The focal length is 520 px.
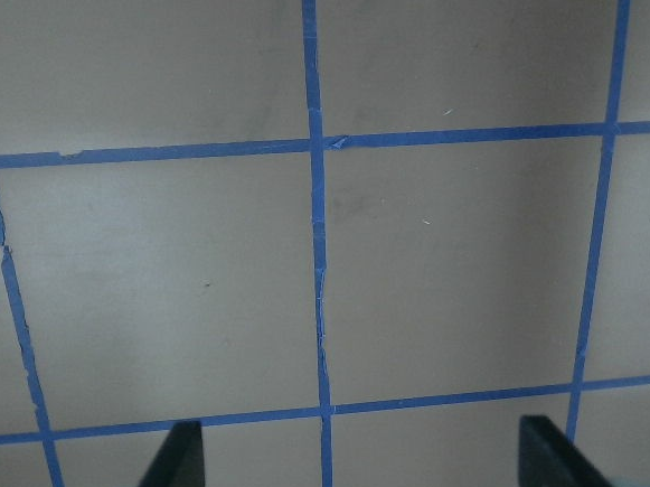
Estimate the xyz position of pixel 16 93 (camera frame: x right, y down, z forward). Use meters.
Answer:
(-0.217, -0.105, 0.361)

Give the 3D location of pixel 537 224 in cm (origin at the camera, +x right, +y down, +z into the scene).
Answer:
(17.6, -1.6, 43.3)

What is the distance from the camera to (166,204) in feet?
1.296

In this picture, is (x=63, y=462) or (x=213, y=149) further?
(x=63, y=462)

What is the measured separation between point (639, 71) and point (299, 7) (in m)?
0.265

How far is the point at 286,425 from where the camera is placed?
466 mm

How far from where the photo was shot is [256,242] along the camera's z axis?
1.352 ft

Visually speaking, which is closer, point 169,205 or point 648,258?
point 169,205

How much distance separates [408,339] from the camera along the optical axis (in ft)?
1.486

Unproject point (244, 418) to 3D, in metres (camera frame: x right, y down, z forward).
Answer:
(-0.071, 0.155, 0.459)

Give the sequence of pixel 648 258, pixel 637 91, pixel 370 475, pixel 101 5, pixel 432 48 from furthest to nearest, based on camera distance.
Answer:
pixel 370 475 > pixel 648 258 > pixel 637 91 > pixel 432 48 > pixel 101 5

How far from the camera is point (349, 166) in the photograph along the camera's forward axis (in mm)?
401

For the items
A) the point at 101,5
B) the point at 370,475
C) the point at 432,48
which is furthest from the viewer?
the point at 370,475

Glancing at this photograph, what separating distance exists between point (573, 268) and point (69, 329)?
42.3cm

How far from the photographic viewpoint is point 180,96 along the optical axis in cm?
37.3

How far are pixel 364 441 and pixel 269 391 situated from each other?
0.341 feet

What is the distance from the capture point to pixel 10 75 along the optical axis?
35.7 cm

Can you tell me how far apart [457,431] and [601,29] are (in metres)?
0.360

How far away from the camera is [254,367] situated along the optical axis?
0.445 metres

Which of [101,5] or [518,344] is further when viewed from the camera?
[518,344]

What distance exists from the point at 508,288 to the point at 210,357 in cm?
26.0

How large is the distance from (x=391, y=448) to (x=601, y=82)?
360 millimetres

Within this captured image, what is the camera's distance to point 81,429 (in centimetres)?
44.6
